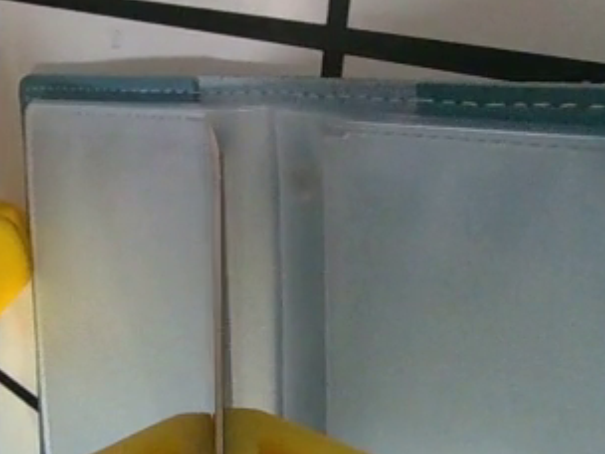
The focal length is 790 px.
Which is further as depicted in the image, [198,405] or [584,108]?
[198,405]

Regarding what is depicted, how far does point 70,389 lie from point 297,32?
0.307ft

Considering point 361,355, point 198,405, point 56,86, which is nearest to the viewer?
point 361,355

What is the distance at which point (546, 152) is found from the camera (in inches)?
3.83

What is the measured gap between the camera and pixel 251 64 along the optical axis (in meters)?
0.130

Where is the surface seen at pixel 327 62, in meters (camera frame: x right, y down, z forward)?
(0.004, -0.025, 0.121)

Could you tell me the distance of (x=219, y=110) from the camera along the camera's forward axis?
0.417 ft

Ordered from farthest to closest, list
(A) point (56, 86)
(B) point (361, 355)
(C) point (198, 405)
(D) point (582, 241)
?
(A) point (56, 86)
(C) point (198, 405)
(B) point (361, 355)
(D) point (582, 241)

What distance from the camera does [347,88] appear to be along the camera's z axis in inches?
4.63

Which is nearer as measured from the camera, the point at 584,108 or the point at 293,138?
the point at 584,108

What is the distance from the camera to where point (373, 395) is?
4.69 inches

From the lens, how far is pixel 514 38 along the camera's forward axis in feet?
0.337

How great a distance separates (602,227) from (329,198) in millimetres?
38

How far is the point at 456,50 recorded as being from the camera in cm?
10.8

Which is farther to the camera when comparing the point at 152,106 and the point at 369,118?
the point at 152,106

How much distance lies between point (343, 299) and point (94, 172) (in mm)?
59

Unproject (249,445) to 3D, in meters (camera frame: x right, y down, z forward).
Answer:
(-0.006, 0.022, 0.082)

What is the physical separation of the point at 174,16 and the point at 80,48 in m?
0.029

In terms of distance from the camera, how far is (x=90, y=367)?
161 mm

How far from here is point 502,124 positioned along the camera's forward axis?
0.101 meters

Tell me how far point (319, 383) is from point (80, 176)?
64 millimetres

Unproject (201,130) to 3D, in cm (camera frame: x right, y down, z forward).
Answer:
(-1.7, -1.6, 12.9)

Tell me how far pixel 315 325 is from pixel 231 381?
2.2cm
